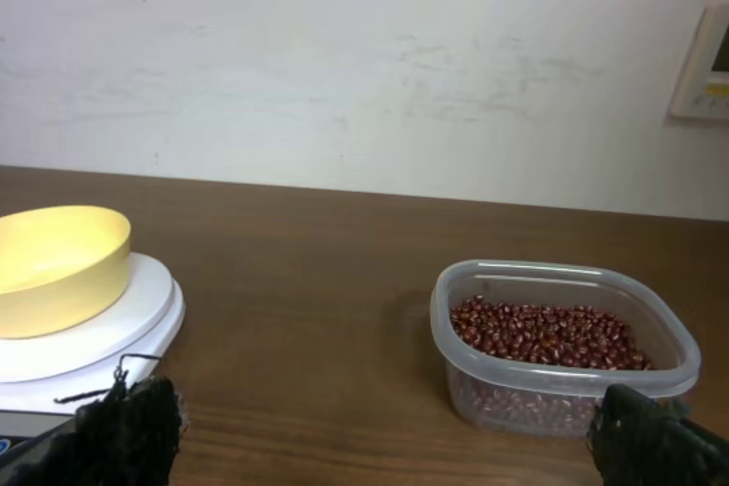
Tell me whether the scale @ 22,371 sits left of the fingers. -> yes
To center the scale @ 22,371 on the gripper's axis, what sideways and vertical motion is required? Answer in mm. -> Go 231 millimetres left and 115 millimetres down.
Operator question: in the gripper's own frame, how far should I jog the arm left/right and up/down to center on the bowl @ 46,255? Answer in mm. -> It's 280 millimetres left and 84 millimetres down in the gripper's frame.
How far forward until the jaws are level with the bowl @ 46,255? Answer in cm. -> 24.0 centimetres or so.
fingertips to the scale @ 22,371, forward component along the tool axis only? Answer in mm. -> 139 millimetres forward.
